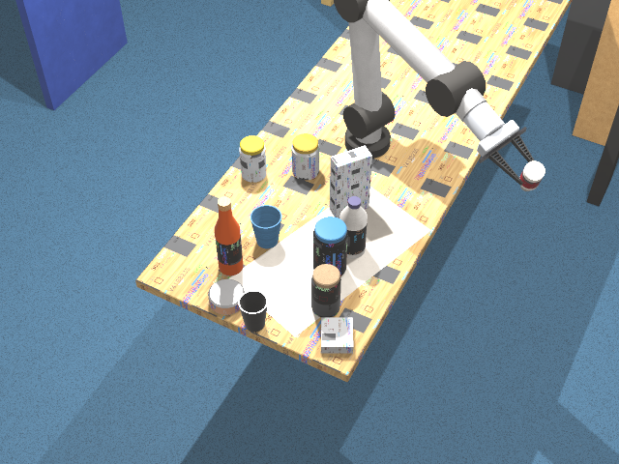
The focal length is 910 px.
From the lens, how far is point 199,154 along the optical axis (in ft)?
11.659

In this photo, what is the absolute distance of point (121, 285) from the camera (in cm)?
312.9

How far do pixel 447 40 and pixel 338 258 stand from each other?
3.296 feet

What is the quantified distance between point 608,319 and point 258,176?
1.372m

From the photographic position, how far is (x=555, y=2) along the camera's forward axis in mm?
2928

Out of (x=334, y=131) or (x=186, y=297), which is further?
(x=334, y=131)

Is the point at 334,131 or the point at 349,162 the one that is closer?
the point at 349,162

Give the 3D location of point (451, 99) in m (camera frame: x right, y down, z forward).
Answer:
(0.318, -0.298, 2.044)

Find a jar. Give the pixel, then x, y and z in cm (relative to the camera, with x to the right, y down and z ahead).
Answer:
(252,159), at (-14.5, -18.7, 232.9)

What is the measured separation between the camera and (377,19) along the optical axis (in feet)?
6.991

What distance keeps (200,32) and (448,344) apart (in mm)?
1918

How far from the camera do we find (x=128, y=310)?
3059 millimetres

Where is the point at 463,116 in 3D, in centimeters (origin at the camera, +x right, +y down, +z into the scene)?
(34.9, -26.1, 206.0)

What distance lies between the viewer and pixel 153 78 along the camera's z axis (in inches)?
151.81

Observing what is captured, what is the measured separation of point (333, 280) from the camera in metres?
2.023

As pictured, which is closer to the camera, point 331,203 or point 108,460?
point 331,203

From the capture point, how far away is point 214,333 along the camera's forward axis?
9.836ft

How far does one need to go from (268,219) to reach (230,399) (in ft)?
2.665
